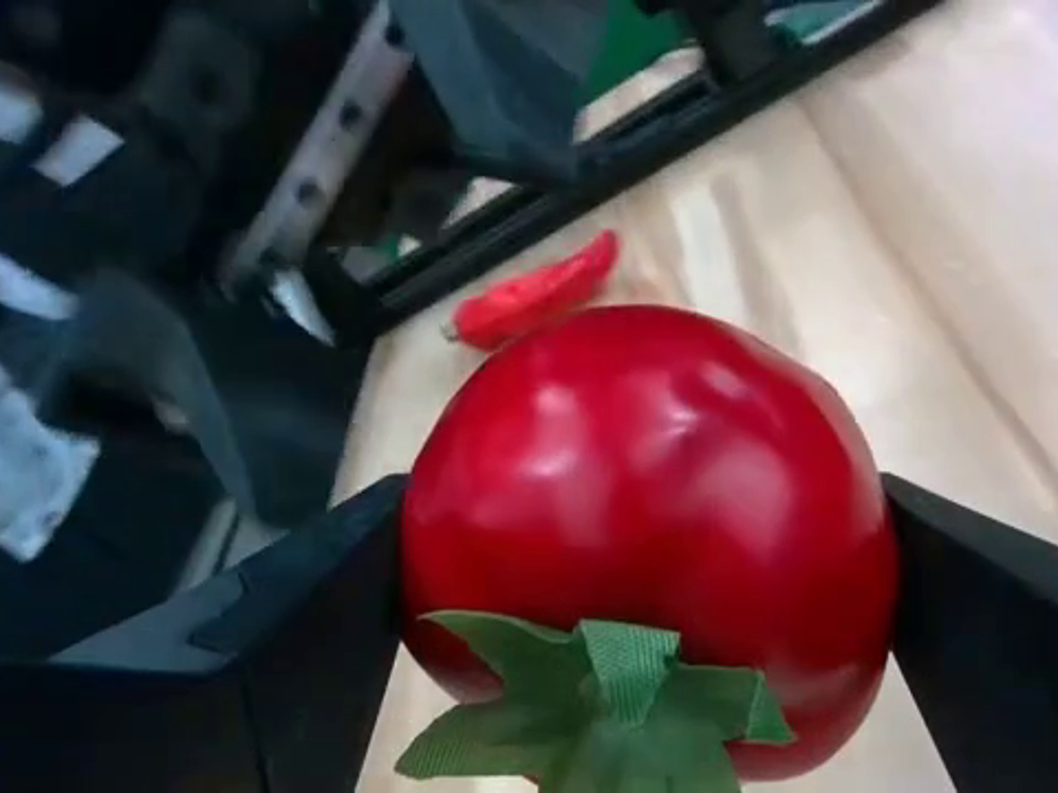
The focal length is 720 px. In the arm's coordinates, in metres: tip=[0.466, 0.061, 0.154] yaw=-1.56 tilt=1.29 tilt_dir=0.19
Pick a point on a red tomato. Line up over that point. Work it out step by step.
Red tomato: pixel (646, 481)
Where the gripper would land: (657, 513)
Offset right in the image ≈ 0.012 m
Offset up in the image ≈ -0.020 m, ignoring height (the point only appears above the landing spot because of the viewpoint)
Image right, in the arm's axes = (cos(yaw), sin(yaw)) = (cos(-1.56), sin(-1.56)) = (0.011, -1.000)
Image up, in the arm's axes = (-sin(yaw), cos(yaw)) = (1.000, 0.011)
Move = offset right × image right + offset up × image up = 0.012 × (0.011, -1.000) + (-0.020) × (1.000, 0.011) = (-0.020, -0.012) m
Target = tip + move = (0.466, 0.061) + (-0.020, -0.012) = (0.446, 0.049) m
Length of the move = √((-0.020)² + (-0.012)²) = 0.023 m
Lined up already (within 0.02 m)? 0.023 ≥ 0.02, so no
